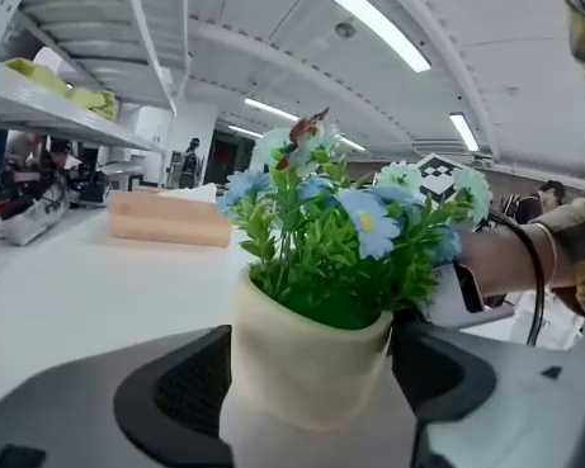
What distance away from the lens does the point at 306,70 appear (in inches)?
95.52

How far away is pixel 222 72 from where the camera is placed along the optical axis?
3.066 meters

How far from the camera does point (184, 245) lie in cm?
32.7

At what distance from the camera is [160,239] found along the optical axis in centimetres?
31.5

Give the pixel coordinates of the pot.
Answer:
(310, 365)

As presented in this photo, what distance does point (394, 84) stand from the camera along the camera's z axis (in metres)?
2.229

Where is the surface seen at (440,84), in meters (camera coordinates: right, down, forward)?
(1.981, -2.087, 1.761)

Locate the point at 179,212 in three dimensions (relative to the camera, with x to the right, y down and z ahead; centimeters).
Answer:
(-20.0, -3.7, 31.7)

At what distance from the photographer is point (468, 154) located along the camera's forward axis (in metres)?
2.864

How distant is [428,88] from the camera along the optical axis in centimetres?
197.0

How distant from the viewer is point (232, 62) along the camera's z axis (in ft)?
8.763
